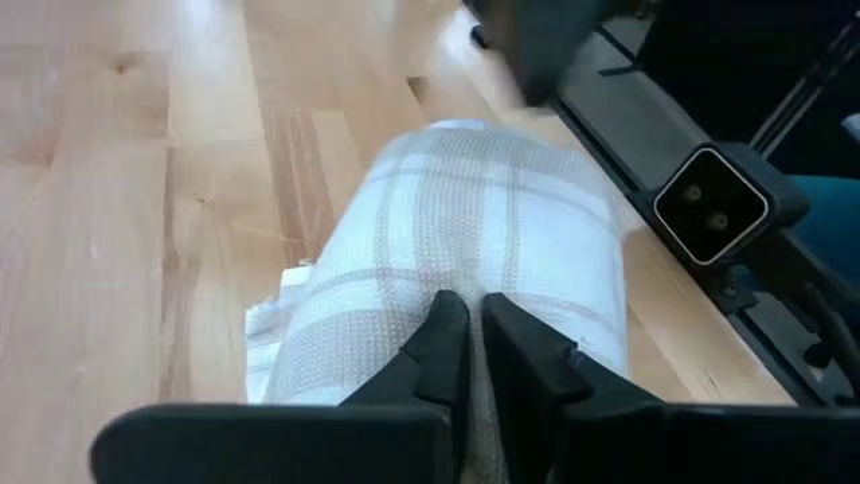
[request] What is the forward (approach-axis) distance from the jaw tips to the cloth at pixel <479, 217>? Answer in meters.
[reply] 0.018 meters.
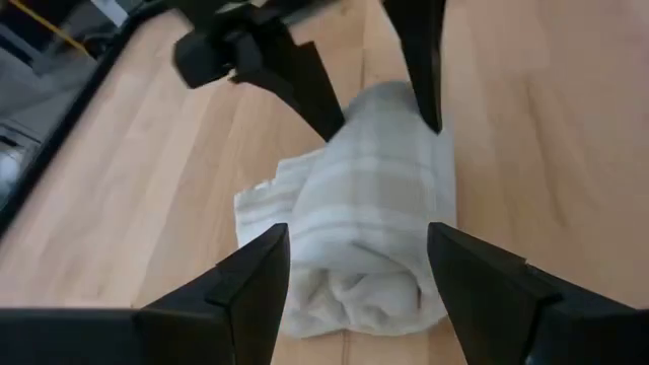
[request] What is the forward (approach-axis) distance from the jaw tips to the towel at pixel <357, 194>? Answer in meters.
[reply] 0.048 meters.
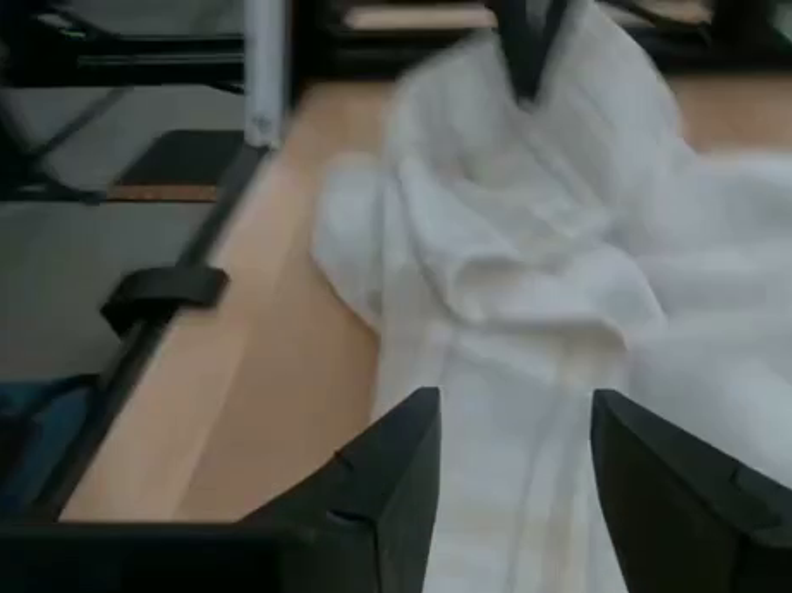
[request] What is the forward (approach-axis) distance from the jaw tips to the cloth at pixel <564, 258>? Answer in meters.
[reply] 0.166 meters.
